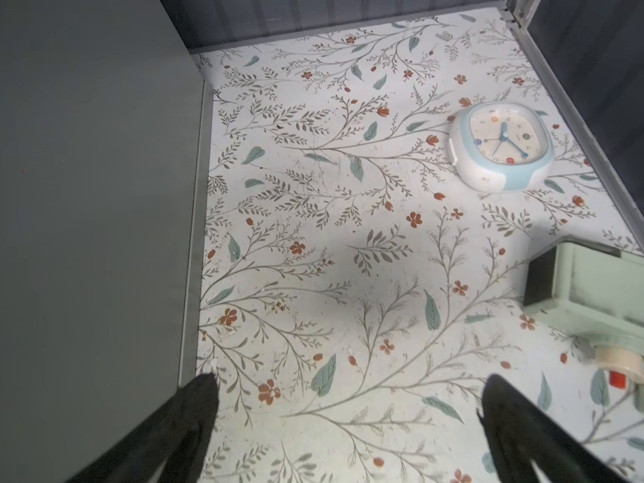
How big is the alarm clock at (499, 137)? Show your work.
Physical span: about 10.2 cm
Edges: (496, 101), (504, 192)
Span in the image = sqrt((504 - 496)^2 + (192 - 101)^2) = 91 px
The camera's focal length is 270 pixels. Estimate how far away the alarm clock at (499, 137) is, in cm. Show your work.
Distance = focal length * physical span / span in the image = 270 * 10.2 / 91 = 30.3 cm
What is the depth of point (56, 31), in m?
0.167
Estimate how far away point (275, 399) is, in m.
0.233
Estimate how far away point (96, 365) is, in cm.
16.2
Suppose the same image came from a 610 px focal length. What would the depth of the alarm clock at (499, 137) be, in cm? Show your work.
Distance = focal length * physical span / span in the image = 610 * 10.2 / 91 = 68.4 cm
